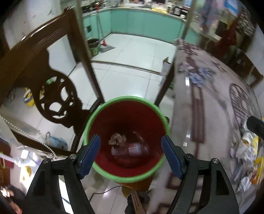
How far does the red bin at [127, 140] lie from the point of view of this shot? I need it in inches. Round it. 17 inches.
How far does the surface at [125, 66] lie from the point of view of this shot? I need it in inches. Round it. 55 inches.
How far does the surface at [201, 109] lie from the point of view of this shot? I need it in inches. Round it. 9 inches.
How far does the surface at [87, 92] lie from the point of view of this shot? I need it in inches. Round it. 45 inches.
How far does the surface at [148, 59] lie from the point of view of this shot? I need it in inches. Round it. 60 inches.
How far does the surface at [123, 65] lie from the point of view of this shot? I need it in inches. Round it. 55 inches.
